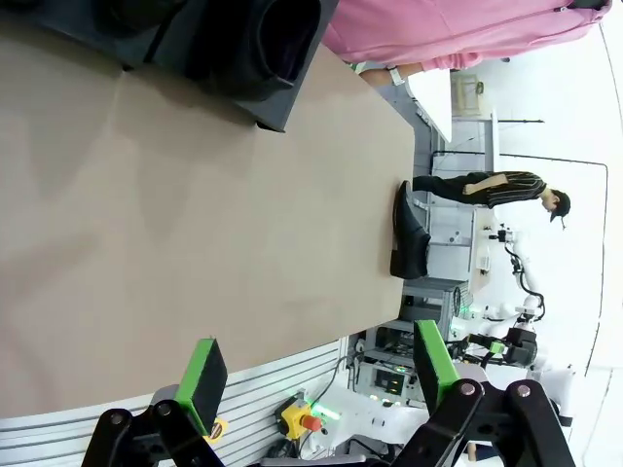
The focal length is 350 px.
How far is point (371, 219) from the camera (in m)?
0.837
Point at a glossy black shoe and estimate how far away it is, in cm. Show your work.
Location: (410, 253)
Opposite edges: (393, 229), (425, 231)
Apparent size = sqrt((425 - 393)**2 + (231 - 229)**2) = 32 px
Real size ~ 8.9 cm
Depth = focal length * real size / apparent size = 350 * 8.9 / 32 = 97.3 cm
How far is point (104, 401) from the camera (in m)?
0.328
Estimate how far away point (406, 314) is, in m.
2.783
